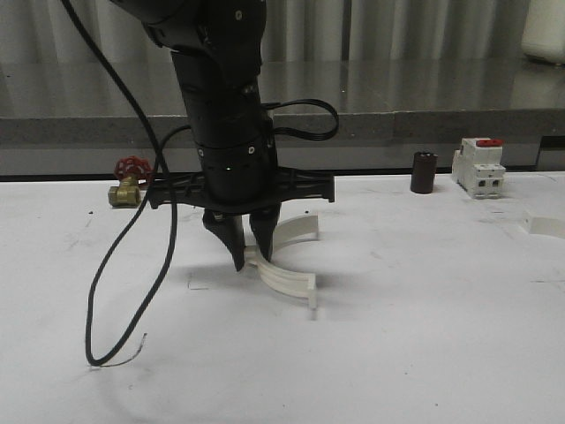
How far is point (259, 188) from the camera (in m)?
0.353
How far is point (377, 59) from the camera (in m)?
1.281
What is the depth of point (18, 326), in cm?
35.8
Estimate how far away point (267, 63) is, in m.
1.215
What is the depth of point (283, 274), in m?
0.372
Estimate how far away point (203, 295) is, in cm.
39.4
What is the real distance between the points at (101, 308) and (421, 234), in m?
0.341
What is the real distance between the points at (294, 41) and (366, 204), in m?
0.767
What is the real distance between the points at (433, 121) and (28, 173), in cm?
60.9
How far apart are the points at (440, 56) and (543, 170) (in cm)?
66.9
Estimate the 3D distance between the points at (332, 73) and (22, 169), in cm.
83.5
